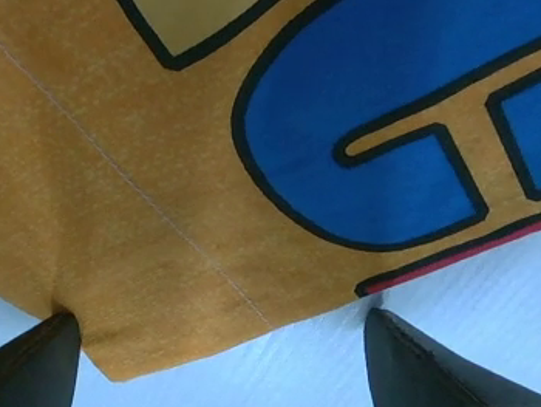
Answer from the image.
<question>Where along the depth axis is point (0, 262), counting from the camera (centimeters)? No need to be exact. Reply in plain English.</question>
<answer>Its depth is about 12 cm.</answer>
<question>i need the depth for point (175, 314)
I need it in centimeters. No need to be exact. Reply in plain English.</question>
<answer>The depth is 14 cm.</answer>
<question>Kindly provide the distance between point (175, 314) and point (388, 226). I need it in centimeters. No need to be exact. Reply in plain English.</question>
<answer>roughly 5 cm</answer>
